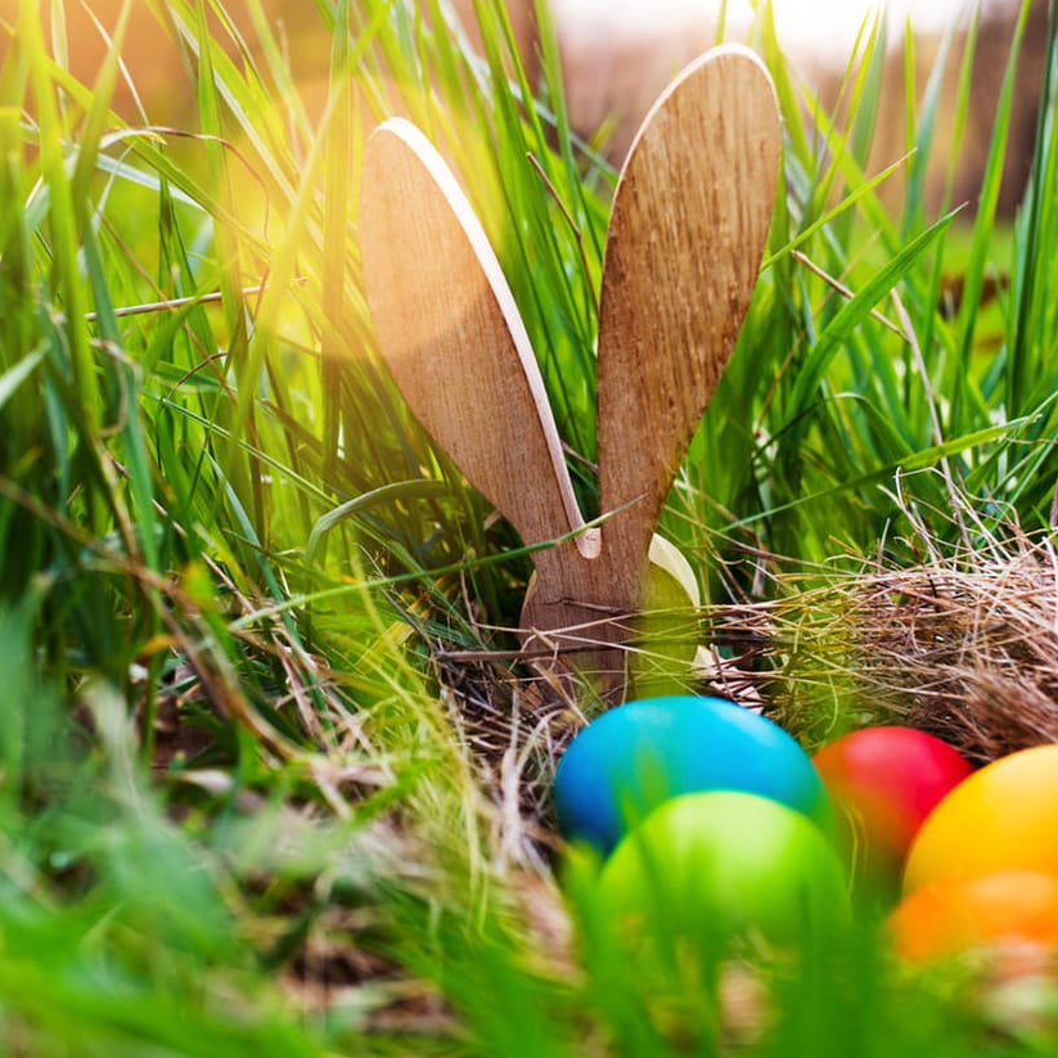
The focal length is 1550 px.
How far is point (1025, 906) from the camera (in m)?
0.272
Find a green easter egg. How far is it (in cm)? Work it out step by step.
Pixel: (726, 870)
Endpoints: (606, 864), (843, 874)
Size in the image = sqrt((843 - 606)**2 + (874 - 864)**2) = 237 px
Real size ~ 4.4 cm
Depth = focal length * real size / size in the image = 1550 * 4.4 / 237 = 28.8 cm
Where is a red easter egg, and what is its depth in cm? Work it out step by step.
Pixel: (887, 786)
Endpoints: (843, 820), (941, 742)
Size in the image = sqrt((941 - 843)**2 + (820 - 742)**2) = 125 px
Real size ~ 2.9 cm
Depth = focal length * real size / size in the image = 1550 * 2.9 / 125 = 36.0 cm
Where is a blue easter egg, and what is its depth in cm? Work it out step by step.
Pixel: (676, 765)
Endpoints: (553, 777), (805, 752)
Size in the image = sqrt((805 - 553)**2 + (777 - 752)**2) = 253 px
Real size ~ 5.6 cm
Depth = focal length * real size / size in the image = 1550 * 5.6 / 253 = 34.3 cm
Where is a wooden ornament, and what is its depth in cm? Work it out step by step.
Pixel: (640, 342)
Endpoints: (529, 654), (703, 54)
Size in the image = sqrt((703 - 529)**2 + (654 - 54)**2) = 625 px
Real size ~ 14.8 cm
Depth = focal length * real size / size in the image = 1550 * 14.8 / 625 = 36.7 cm
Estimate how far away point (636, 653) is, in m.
0.395
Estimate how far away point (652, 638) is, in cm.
39.4
